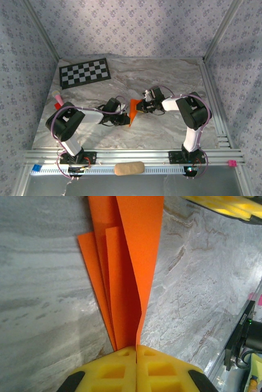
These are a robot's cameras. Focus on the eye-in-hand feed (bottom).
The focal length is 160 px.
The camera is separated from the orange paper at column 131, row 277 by 7.6 cm.
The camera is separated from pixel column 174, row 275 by 11.3 cm.
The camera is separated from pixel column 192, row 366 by 6.6 cm.
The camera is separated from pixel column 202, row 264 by 14.4 cm.
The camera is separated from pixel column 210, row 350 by 22.1 cm.
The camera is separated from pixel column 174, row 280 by 11.5 cm.
